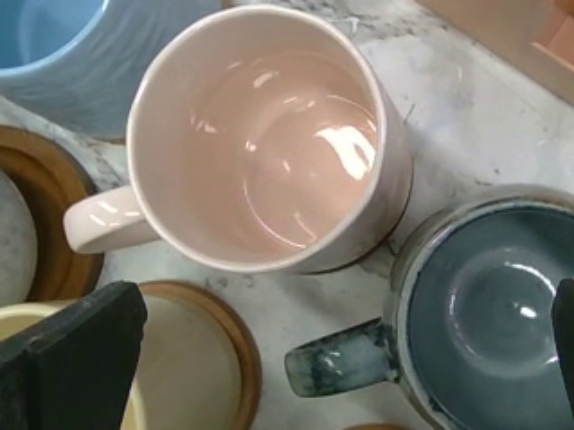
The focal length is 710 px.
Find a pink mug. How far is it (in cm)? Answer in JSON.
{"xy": [258, 141], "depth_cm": 31.5}
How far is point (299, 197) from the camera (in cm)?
31.6
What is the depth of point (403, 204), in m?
0.301
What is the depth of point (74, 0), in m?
0.324
